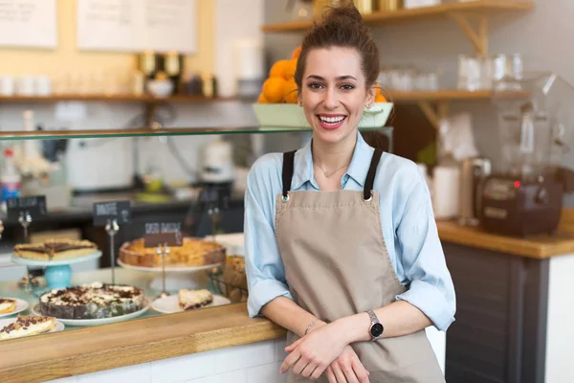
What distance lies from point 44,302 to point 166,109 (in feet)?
10.8

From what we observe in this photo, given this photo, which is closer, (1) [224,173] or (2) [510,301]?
(2) [510,301]

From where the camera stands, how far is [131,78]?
4.79 meters

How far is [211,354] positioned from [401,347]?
428 mm

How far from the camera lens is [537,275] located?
292cm

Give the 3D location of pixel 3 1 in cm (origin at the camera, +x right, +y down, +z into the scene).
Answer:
(-160, -107, 427)

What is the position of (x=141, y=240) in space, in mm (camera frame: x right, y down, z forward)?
(-428, 145, 2230)

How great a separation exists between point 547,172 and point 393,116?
4.15ft

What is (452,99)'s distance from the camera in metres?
3.81

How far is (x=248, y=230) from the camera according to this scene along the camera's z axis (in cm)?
174

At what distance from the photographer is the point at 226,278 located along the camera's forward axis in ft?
6.80

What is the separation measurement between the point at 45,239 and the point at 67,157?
2.43 m

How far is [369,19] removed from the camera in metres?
4.04

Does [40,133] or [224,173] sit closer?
[40,133]

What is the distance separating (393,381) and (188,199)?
10.1 ft

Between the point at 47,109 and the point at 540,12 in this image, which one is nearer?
the point at 540,12

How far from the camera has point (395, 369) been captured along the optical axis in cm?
162

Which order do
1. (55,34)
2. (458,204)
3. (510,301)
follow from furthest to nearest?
(55,34), (458,204), (510,301)

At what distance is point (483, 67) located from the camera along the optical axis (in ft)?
11.2

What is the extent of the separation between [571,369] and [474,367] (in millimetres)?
388

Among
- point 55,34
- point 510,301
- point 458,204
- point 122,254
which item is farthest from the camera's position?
point 55,34

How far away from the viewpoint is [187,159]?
4922 millimetres

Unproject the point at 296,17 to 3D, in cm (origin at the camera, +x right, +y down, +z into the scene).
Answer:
(6, -112, 490)
